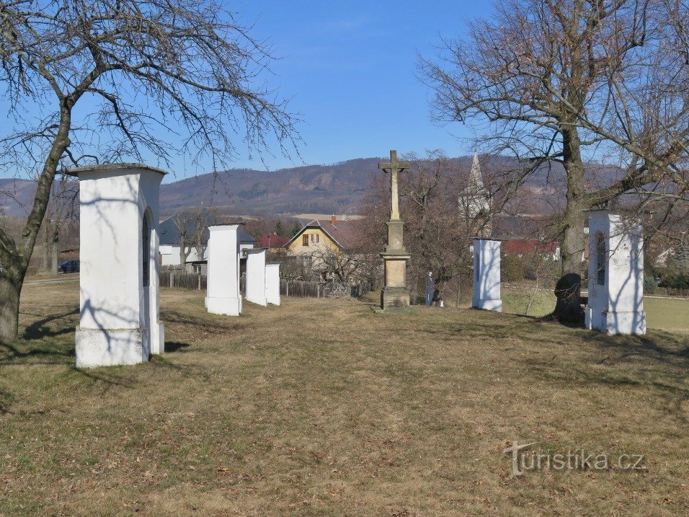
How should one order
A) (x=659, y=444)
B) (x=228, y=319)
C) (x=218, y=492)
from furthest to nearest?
(x=228, y=319) > (x=659, y=444) > (x=218, y=492)

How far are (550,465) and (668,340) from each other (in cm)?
876

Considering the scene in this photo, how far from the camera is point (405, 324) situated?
49.0 feet

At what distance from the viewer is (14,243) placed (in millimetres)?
9873

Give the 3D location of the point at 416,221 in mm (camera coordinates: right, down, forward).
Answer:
(3918, -2026, 36145)

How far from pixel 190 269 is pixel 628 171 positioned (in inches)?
1543

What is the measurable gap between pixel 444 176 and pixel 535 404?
31601 millimetres

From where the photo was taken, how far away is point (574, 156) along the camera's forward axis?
15.7m

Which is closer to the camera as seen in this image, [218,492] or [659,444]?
[218,492]

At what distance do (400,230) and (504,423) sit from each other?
997cm

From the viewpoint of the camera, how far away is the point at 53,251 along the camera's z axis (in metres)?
43.3

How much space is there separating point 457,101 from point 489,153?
1.54 metres

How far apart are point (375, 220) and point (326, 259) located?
4.65m

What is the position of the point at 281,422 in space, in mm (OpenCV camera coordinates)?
(-702, 1828, 7436)

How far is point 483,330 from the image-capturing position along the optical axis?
14366 mm

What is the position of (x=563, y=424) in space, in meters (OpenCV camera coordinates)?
(2.44, 1.84, 7.40)

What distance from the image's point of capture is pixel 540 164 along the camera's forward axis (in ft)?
54.5

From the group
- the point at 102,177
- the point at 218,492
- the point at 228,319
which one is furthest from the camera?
the point at 228,319

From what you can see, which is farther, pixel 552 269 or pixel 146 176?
pixel 552 269

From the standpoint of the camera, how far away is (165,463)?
20.1 ft

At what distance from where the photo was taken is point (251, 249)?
2475cm

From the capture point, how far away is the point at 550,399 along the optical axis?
842 cm

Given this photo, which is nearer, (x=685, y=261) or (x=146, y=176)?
(x=146, y=176)
